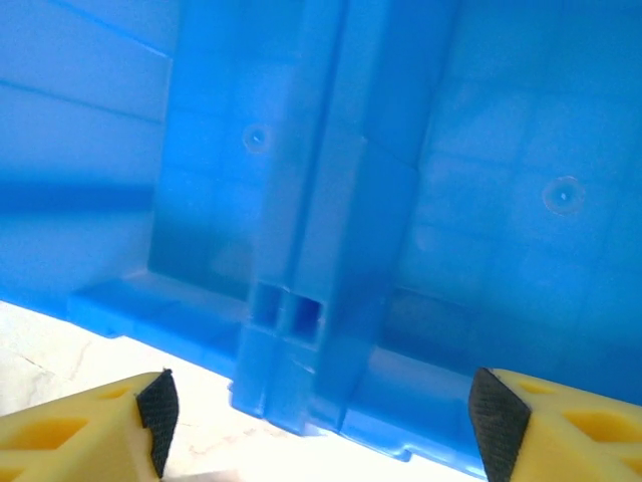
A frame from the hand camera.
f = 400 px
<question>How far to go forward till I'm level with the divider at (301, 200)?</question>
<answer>2.3 cm.</answer>
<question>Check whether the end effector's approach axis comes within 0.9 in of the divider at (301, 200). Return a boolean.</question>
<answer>false</answer>
